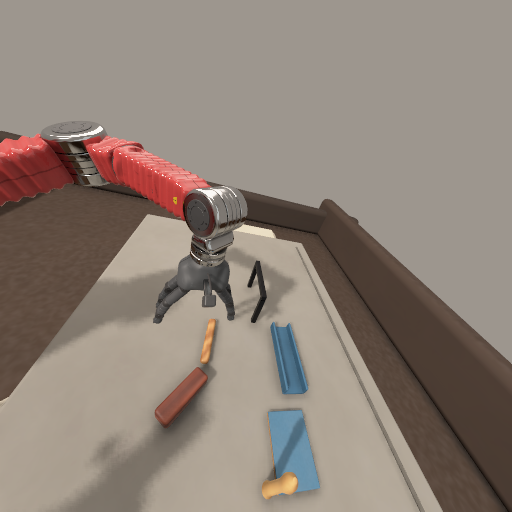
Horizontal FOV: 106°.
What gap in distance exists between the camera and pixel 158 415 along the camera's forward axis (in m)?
0.428

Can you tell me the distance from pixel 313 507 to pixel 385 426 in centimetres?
31.0

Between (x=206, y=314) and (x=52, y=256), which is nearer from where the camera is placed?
(x=206, y=314)

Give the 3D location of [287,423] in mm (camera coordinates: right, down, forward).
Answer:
(82, 433, 501)

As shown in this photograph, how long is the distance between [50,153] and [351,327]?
2.289 m

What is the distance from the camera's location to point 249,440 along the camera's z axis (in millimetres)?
464

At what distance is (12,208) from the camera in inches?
77.49

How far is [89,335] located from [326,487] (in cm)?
70.4

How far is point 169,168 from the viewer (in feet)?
1.022

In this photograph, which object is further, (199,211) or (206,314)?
(206,314)

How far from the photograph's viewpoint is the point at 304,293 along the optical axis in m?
0.944

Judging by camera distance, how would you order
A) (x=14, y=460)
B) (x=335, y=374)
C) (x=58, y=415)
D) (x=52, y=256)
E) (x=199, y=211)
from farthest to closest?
(x=52, y=256), (x=335, y=374), (x=58, y=415), (x=14, y=460), (x=199, y=211)

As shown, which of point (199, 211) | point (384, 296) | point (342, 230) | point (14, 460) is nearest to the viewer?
point (199, 211)

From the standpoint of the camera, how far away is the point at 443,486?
45.26 inches

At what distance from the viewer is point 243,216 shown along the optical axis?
29.7cm

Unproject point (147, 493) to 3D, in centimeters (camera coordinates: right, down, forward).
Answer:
(-20.5, 44.8, 36.5)

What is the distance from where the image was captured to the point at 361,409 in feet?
1.940

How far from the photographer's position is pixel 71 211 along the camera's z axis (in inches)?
86.03

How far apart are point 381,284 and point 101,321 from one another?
2.385 meters

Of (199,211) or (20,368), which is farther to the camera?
(20,368)

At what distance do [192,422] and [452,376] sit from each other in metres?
1.935

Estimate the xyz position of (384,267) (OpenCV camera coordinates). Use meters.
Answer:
(1.397, 0.125, 2.104)

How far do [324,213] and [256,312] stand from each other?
3016mm
